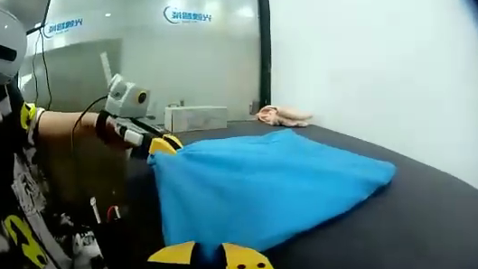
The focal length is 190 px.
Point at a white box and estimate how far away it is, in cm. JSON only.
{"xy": [181, 119], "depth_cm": 52.3}
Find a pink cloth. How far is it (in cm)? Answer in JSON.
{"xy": [277, 115], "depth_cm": 64.4}
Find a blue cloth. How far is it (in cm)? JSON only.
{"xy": [245, 191], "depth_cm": 17.1}
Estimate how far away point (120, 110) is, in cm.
31.5
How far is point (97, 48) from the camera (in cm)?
67.2
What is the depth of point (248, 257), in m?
0.086
